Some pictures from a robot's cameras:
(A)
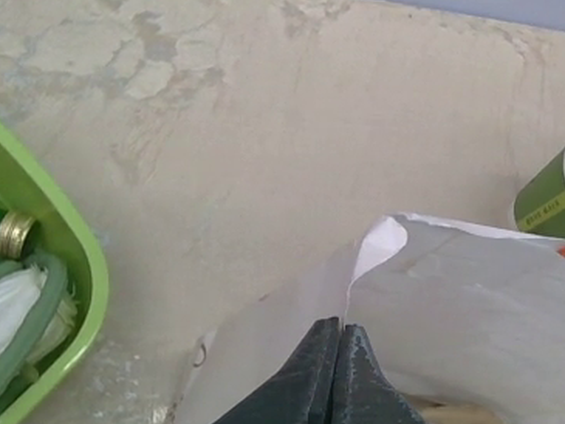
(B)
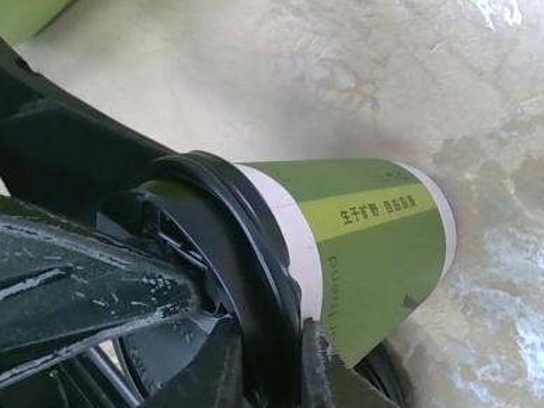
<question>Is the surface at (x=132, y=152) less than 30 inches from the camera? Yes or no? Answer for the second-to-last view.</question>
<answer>yes</answer>
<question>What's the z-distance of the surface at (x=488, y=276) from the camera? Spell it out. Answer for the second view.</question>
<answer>eight inches</answer>
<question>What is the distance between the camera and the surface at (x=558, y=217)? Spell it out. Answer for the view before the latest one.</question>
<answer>seventeen inches</answer>
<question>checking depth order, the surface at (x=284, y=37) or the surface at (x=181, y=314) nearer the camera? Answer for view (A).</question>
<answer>the surface at (x=181, y=314)</answer>
